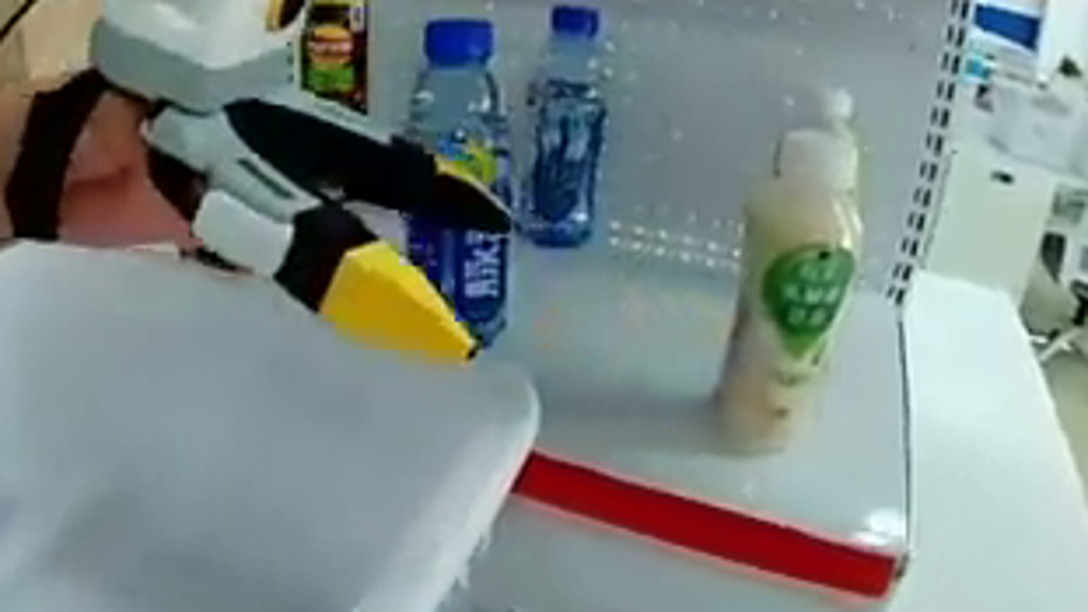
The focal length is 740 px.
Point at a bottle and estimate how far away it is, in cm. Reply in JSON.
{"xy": [564, 92], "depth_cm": 58.1}
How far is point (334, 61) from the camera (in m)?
0.635
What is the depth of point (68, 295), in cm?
45.4
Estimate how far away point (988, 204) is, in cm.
210.7
